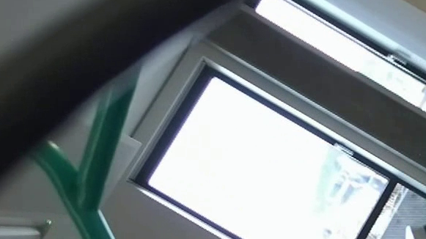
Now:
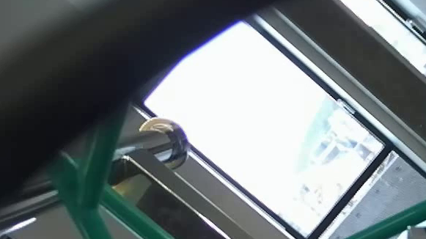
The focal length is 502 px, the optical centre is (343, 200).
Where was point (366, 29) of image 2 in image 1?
[350, 73]
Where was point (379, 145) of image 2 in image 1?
[384, 179]
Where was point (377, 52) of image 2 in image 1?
[364, 92]
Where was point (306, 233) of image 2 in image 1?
out of view
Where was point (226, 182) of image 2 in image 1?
out of view
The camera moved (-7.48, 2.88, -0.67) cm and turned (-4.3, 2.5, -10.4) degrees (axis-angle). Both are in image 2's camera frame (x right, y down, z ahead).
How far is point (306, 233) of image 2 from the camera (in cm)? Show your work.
Same point in image 1: out of view, so can't triangulate
Depth ≈ 349.0 cm
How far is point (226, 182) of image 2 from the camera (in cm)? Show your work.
Same point in image 1: out of view, so can't triangulate
Depth ≈ 330.7 cm
